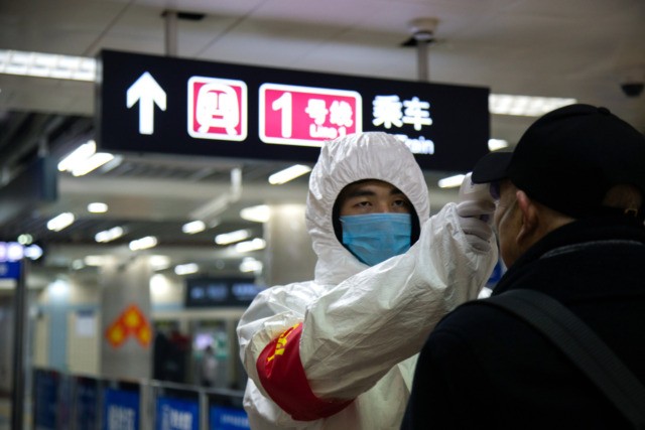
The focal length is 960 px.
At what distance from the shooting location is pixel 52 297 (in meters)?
38.4

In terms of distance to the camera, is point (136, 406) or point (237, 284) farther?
point (237, 284)

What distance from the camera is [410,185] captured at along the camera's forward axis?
270cm

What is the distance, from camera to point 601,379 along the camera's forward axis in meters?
1.32

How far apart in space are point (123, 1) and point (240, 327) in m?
3.65

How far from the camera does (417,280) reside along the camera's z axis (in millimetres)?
1824

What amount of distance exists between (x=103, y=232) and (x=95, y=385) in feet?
40.5

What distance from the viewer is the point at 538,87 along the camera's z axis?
791cm

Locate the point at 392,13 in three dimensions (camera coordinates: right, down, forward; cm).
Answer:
(44, -126, 603)

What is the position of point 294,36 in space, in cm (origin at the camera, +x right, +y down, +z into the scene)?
(-19, -120, 648)

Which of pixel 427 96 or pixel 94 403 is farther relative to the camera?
pixel 94 403

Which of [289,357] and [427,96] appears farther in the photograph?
[427,96]

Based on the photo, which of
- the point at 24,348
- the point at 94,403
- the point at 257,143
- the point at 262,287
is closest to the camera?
the point at 257,143

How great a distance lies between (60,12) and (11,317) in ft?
25.7

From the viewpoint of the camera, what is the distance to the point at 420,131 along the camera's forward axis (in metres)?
5.77

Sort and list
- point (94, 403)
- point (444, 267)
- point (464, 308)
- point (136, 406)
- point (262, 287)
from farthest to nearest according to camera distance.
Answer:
point (262, 287), point (94, 403), point (136, 406), point (444, 267), point (464, 308)

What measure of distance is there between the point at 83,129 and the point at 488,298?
10.2 meters

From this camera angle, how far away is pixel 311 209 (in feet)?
9.08

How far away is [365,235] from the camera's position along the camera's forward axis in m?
2.65

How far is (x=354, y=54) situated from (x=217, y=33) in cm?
109

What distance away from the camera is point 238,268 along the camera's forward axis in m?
32.9

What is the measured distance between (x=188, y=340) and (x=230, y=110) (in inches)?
798

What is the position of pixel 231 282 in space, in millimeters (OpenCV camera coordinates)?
(-2499, 1850, 26422)
